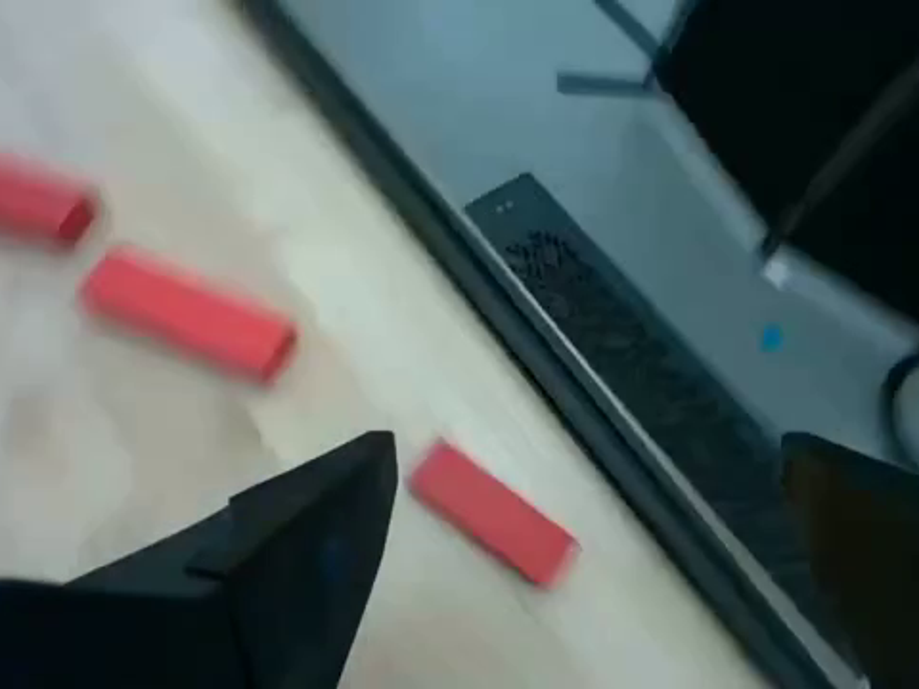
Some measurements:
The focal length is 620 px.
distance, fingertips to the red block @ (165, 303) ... 247mm
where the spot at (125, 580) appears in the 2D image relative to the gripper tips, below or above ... below
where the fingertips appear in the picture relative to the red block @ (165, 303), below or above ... below
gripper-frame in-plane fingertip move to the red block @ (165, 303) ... 178mm left; 23mm down
